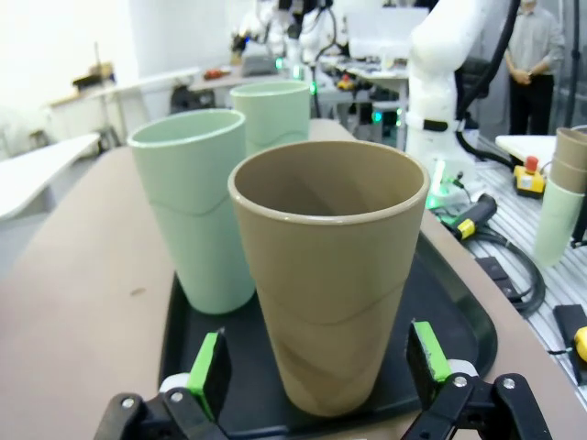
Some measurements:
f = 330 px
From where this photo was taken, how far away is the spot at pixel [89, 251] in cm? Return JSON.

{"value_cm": 38.4}

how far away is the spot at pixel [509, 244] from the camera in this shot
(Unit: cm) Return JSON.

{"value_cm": 55.5}

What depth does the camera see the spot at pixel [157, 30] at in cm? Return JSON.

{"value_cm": 353.6}

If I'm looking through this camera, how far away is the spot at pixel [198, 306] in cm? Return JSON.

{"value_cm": 28.6}

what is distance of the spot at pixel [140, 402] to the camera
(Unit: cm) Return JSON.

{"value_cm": 8.3}

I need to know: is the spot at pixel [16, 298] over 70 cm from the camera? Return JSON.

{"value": false}

